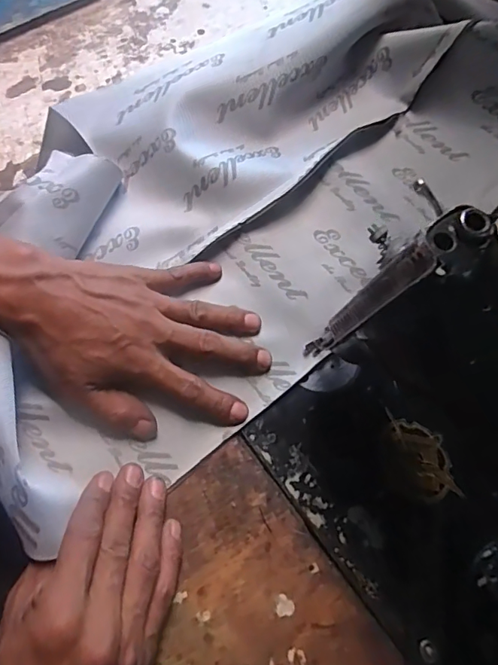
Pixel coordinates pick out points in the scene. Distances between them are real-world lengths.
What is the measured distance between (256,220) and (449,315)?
16.5cm

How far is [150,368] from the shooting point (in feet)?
1.092

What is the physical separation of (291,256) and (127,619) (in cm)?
27.5

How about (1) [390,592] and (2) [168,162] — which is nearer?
(1) [390,592]

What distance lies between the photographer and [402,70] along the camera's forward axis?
454 mm

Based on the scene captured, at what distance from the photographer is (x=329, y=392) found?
382 millimetres

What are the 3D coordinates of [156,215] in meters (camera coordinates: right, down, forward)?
(-0.081, -0.103, 0.397)

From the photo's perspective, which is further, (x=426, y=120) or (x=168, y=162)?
(x=426, y=120)

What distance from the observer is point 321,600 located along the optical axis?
1.132ft

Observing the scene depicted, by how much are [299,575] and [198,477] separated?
3.56 inches

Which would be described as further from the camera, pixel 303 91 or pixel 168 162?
pixel 303 91

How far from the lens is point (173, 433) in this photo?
1.169 ft

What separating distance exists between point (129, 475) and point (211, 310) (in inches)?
5.13

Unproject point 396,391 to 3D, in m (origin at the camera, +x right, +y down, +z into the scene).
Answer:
(0.110, 0.042, 0.389)

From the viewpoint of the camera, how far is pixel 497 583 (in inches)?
13.71

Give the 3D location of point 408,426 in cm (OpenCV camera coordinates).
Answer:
(11.6, 6.7, 38.5)

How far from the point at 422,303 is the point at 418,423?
9.0cm

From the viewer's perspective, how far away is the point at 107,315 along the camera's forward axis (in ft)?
1.050

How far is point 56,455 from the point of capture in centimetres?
33.3

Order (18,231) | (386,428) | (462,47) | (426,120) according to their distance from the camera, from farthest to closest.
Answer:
(426,120) > (462,47) > (386,428) > (18,231)

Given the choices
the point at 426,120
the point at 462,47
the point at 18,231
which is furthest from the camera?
the point at 426,120

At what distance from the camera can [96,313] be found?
0.315 meters

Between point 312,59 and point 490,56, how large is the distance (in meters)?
0.153
